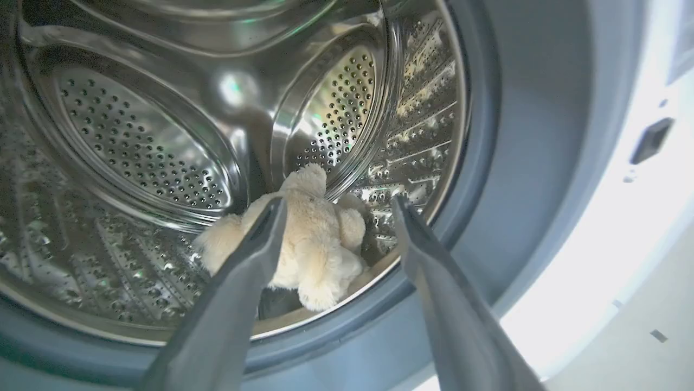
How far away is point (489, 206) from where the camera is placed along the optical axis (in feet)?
0.634

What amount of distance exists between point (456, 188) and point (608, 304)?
0.474ft

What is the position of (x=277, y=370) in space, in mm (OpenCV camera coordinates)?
(-55, 149, 215)

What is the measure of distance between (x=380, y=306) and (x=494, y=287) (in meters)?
0.102

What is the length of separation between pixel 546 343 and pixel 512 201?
0.145 meters

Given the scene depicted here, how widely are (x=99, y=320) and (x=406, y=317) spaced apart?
8.98 inches

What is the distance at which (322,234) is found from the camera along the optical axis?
26.0 cm

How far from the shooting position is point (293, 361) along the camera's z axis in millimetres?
222

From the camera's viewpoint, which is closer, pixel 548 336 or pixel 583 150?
pixel 583 150

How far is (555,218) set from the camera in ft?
0.483

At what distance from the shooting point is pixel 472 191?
0.210 metres

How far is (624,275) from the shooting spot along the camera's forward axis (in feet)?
0.605

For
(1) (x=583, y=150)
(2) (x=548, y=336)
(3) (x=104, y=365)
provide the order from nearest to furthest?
(1) (x=583, y=150) < (3) (x=104, y=365) < (2) (x=548, y=336)

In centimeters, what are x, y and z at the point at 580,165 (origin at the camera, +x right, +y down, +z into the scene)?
(11.7, -1.2, 12.7)

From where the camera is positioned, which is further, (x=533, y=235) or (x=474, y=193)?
(x=474, y=193)

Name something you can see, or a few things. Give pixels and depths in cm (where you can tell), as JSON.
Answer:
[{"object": "washing machine", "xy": [487, 162]}, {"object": "cream-beige plush toy", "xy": [315, 244], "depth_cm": 25.3}]

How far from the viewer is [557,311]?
0.692ft

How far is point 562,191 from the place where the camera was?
0.140m
